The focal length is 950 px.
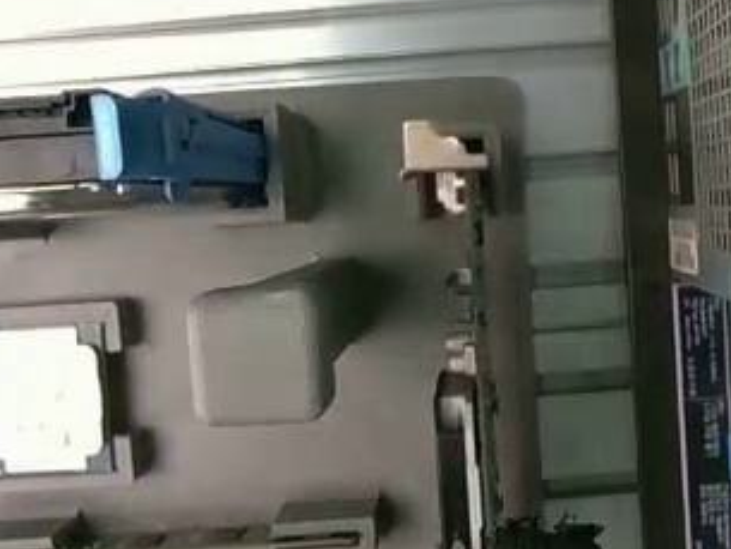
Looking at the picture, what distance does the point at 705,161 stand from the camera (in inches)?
10.44

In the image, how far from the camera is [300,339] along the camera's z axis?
20.2 cm

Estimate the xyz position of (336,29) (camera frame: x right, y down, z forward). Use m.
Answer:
(-0.010, -0.087, 0.340)

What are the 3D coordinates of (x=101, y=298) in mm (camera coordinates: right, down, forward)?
(-93, 9, 352)

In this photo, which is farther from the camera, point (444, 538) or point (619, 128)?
point (619, 128)

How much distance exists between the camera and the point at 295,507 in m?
0.34

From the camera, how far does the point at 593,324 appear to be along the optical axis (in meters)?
0.34

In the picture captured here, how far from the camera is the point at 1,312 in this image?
13.60 inches

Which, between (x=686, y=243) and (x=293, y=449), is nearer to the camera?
(x=686, y=243)

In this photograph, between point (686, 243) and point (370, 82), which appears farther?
point (370, 82)

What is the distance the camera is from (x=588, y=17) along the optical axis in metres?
0.33

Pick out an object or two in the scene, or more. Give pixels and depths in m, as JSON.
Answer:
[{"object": "gpu", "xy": [466, 411], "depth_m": 0.268}, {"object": "tray", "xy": [353, 173], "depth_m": 0.339}]

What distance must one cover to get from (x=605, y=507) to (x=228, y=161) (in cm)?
18.8

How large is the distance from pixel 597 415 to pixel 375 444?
82mm

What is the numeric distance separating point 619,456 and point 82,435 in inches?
7.52

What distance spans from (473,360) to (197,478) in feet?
0.45

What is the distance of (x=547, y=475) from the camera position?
345 mm

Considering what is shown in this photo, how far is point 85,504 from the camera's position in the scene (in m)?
0.36
